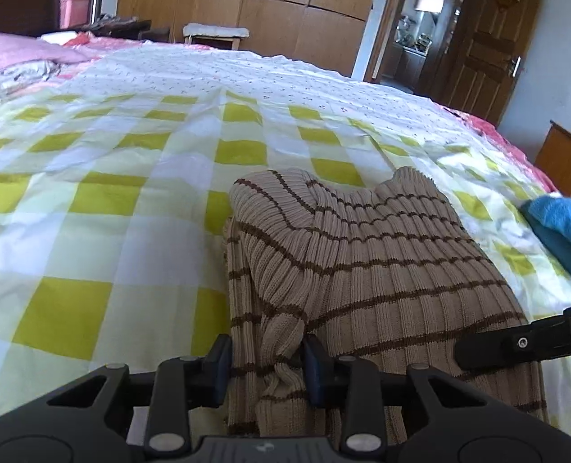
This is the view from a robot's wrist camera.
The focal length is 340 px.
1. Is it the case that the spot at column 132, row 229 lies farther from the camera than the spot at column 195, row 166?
no
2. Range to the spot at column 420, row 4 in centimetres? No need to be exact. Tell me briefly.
Roughly 425 cm.
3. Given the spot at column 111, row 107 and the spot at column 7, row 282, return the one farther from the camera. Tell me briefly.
The farther one is the spot at column 111, row 107.
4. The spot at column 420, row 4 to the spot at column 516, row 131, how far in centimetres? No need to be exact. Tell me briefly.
It's about 379 cm.
